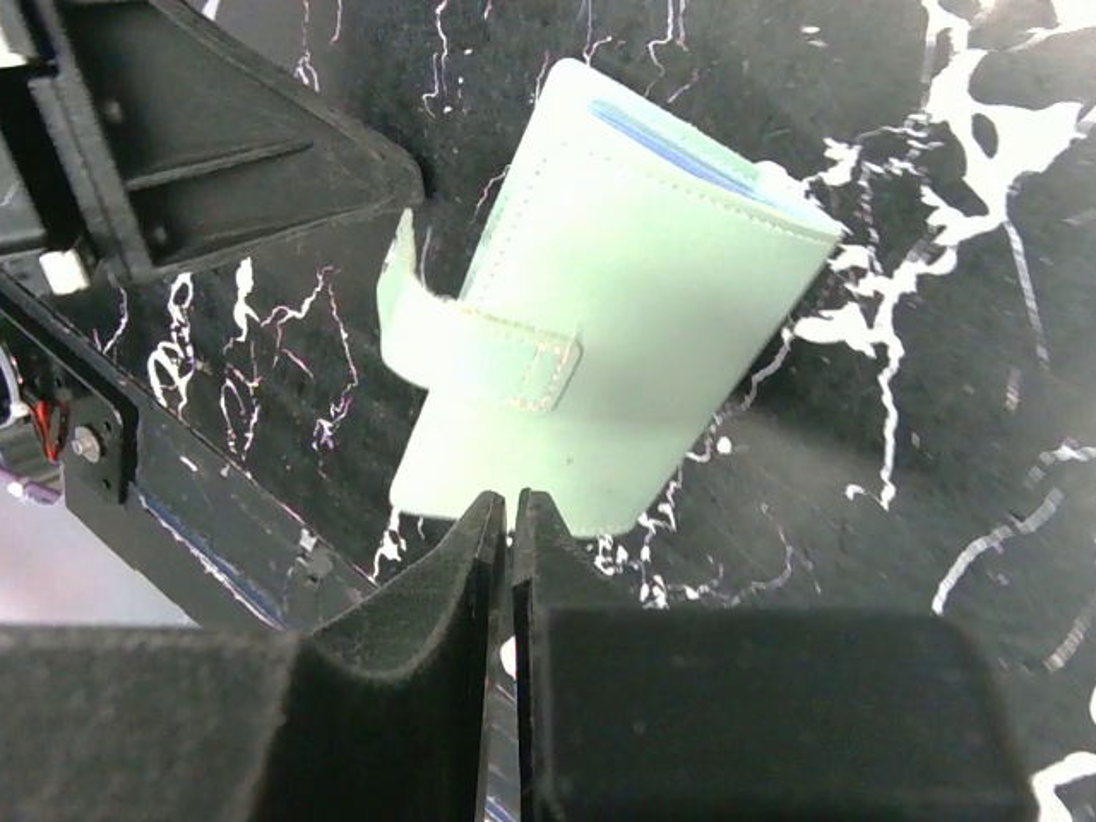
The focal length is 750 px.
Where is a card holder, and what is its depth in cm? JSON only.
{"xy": [655, 249], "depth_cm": 15.5}
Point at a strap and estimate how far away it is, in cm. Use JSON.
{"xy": [463, 351], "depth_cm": 15.8}
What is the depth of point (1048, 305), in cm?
15.6
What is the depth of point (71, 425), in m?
0.391
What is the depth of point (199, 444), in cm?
34.2
